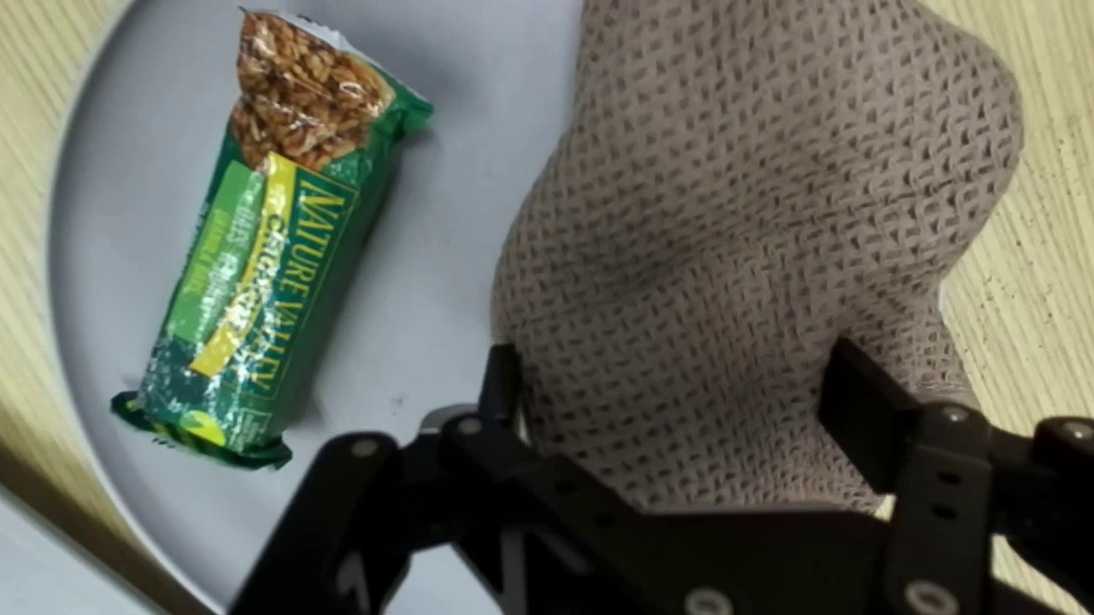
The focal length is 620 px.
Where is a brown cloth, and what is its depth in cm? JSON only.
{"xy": [769, 189], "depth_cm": 14.5}
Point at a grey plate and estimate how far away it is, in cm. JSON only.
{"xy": [480, 52], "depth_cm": 18.4}
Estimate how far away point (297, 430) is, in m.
0.206
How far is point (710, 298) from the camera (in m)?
0.150
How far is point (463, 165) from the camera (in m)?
0.190
